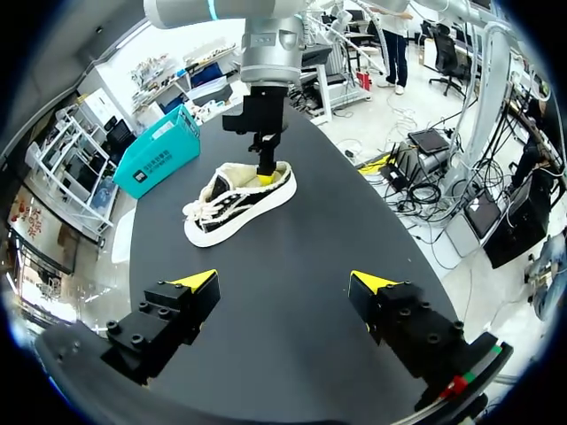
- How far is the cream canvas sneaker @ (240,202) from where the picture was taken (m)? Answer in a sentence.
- That's 0.328 m.
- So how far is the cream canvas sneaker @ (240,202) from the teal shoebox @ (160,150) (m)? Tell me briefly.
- ~0.407 m
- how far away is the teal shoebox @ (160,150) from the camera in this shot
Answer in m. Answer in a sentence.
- Its depth is about 0.495 m.
